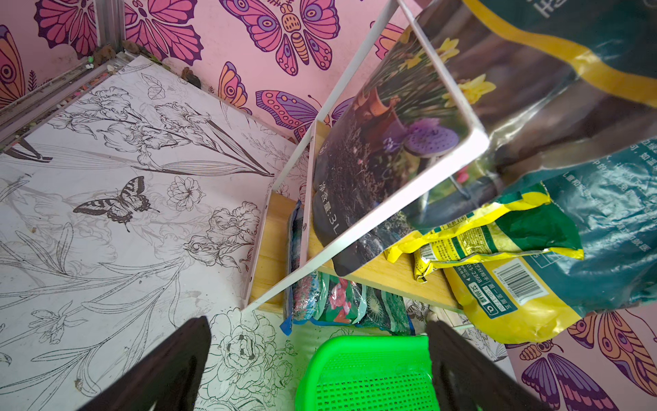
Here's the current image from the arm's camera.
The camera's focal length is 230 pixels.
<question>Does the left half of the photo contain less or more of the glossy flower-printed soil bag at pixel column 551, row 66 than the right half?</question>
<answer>less</answer>
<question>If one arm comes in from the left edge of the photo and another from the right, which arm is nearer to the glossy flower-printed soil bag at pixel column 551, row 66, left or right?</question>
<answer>right</answer>
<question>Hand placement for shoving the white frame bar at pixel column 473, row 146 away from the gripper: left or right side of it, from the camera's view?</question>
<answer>left</answer>
